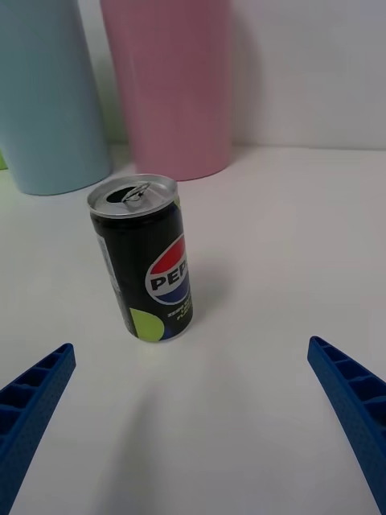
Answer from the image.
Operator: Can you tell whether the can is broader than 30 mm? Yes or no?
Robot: yes
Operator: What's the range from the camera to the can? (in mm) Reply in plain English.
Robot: The scene depth at the can is 177 mm.
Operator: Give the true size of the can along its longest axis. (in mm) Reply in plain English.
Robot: From one end to the other, the can is roughly 112 mm.
